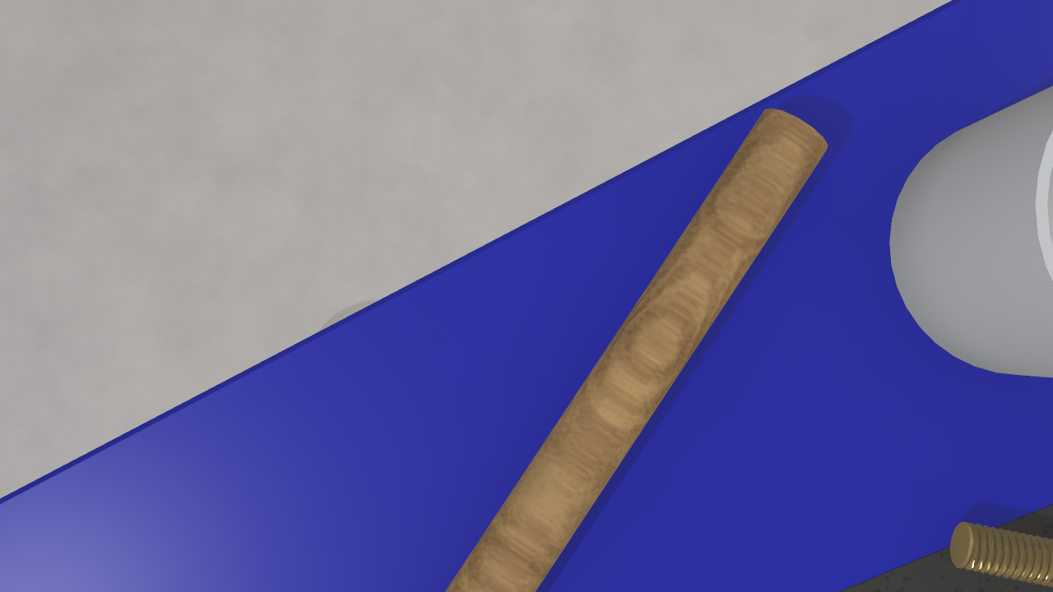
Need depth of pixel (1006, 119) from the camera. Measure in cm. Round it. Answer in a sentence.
It's roughly 31 centimeters from the lens.

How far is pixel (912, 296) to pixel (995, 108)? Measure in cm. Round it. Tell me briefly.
roughly 8 centimeters

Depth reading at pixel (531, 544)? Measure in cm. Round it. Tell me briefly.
34 centimeters or so.

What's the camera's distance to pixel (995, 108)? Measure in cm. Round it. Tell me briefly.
Depth: 37 centimeters.

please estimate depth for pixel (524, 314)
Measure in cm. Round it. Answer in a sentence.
It's roughly 37 centimeters from the lens.

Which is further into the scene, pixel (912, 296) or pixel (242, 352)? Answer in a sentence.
I think pixel (242, 352).

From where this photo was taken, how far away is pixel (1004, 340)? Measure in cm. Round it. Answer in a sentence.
I'd say 31 centimeters.

